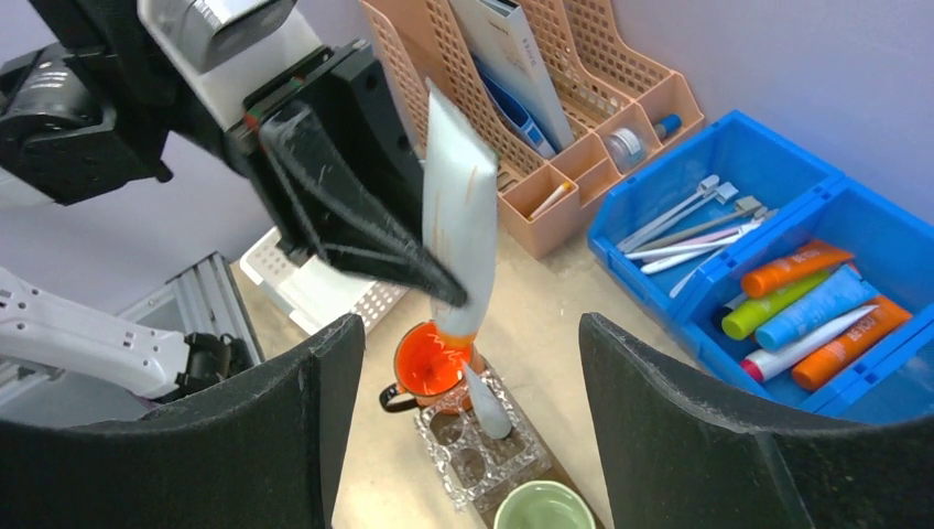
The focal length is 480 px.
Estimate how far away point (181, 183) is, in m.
0.712
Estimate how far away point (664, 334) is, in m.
0.585
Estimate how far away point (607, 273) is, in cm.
64.5
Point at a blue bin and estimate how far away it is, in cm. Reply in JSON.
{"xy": [850, 219], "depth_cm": 52.6}
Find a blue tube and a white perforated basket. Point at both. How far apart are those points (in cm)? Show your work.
Blue tube: pixel (845, 291), depth ~ 52.3 cm
White perforated basket: pixel (316, 292), depth ~ 73.3 cm
Gap across the image ~ 65.3 cm
Depth gap = 73.3 - 52.3 = 21.0 cm
Straight-line distance = sqrt(gap across the image**2 + depth gap**2) = sqrt(65.3**2 + 21.0**2) = 68.6 cm
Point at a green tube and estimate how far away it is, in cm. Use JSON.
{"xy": [753, 313], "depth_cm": 51.4}
